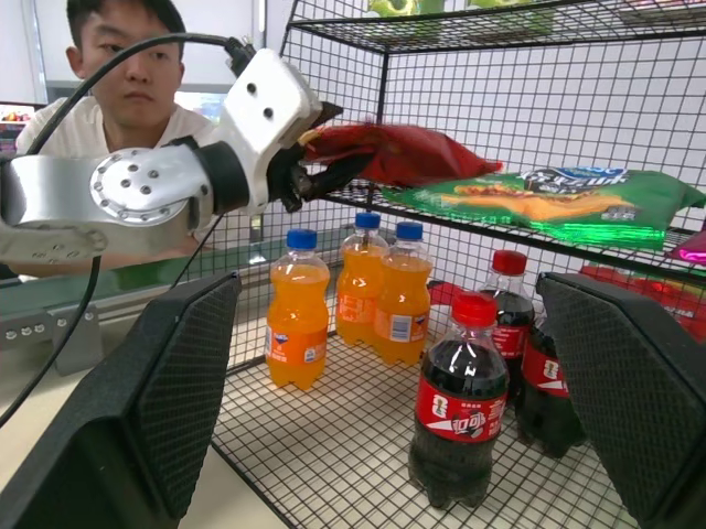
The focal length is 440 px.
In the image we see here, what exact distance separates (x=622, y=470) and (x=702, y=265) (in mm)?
154

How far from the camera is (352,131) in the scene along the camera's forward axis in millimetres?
302

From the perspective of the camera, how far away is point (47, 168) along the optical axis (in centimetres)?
22.3

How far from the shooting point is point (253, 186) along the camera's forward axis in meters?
0.266

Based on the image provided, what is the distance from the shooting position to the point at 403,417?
40.5 cm

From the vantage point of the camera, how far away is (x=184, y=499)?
0.069m

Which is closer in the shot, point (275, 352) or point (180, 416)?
point (180, 416)

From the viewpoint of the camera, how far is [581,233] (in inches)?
8.10

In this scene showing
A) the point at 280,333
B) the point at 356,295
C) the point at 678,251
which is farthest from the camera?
the point at 356,295

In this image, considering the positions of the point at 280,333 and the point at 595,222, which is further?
the point at 280,333

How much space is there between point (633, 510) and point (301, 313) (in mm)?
348

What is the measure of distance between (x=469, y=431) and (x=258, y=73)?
0.255 metres

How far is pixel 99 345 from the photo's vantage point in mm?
449

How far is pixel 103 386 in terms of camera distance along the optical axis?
5.9 cm

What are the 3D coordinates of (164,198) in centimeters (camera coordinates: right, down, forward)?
(-10.0, -3.6, 23.8)

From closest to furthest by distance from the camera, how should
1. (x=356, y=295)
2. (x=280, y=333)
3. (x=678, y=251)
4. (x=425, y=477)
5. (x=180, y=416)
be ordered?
(x=180, y=416) < (x=678, y=251) < (x=425, y=477) < (x=280, y=333) < (x=356, y=295)

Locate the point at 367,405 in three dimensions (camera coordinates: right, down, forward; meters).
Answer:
(0.020, 0.136, 0.420)

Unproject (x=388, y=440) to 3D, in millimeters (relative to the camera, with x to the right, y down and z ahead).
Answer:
(36, 153, 376)

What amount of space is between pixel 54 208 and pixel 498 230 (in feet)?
0.770

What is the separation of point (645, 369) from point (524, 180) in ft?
0.919

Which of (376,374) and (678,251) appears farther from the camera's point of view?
(376,374)

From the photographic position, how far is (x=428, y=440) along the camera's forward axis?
30.0 cm
